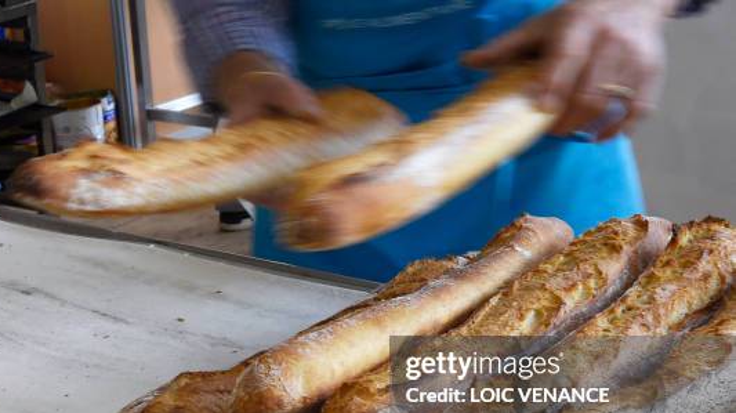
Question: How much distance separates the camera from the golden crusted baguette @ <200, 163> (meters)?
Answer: Approx. 1.90 m

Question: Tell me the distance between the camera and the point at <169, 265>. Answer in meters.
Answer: Approx. 2.58 m

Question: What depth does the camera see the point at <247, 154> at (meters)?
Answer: Approx. 1.89 m

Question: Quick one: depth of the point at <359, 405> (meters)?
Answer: Approx. 1.77 m

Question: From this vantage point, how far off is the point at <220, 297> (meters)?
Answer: Approx. 2.45 m

